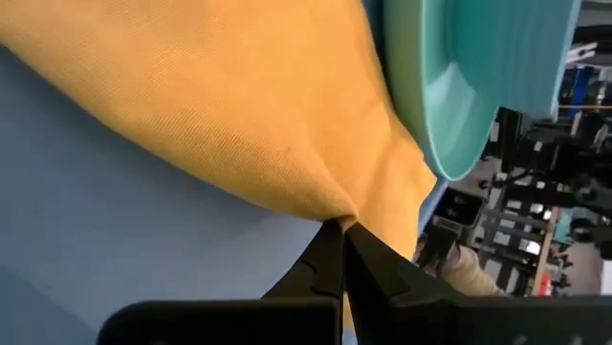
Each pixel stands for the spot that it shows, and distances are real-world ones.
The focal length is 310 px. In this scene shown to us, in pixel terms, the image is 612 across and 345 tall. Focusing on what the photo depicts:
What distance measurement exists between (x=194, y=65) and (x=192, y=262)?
0.230 feet

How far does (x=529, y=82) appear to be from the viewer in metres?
0.21

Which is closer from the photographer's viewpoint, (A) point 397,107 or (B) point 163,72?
(B) point 163,72

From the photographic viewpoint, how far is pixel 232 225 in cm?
12.7

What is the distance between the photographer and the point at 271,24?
0.364ft

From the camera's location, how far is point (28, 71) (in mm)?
69

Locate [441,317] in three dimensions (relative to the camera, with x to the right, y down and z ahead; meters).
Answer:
(0.017, 0.019, 0.040)

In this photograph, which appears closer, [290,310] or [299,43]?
[290,310]

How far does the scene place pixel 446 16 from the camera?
223 mm

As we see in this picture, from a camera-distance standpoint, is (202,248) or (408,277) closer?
(408,277)

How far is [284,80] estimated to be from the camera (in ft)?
0.39

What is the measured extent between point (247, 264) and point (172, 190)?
0.174ft

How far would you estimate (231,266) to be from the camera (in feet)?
0.43

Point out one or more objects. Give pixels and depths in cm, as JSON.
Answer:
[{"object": "tray", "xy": [464, 96], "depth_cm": 28.5}]

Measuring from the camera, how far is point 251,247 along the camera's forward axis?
13.8 centimetres

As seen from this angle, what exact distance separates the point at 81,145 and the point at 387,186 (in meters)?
0.14

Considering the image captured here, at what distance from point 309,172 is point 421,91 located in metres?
0.10

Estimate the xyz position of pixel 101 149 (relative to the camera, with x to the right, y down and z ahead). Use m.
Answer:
(-0.056, -0.007, 0.084)
